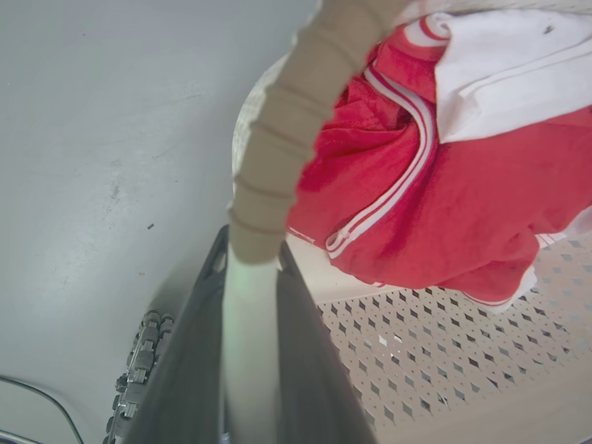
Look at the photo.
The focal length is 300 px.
### Looking at this photo, what's the depth of point (x=164, y=152)? (Unit: cm)
36.2

### Looking at this photo, what's the depth of point (x=465, y=275)? (Unit: cm)
24.9

### Looking at this photo, what's the depth of point (x=513, y=237)? (Unit: cm)
22.6

### Looking at this photo, what's the depth of point (x=12, y=277)? (Unit: cm)
34.8

### Looking at this photo, what's the depth of point (x=72, y=172)? (Unit: cm)
33.7

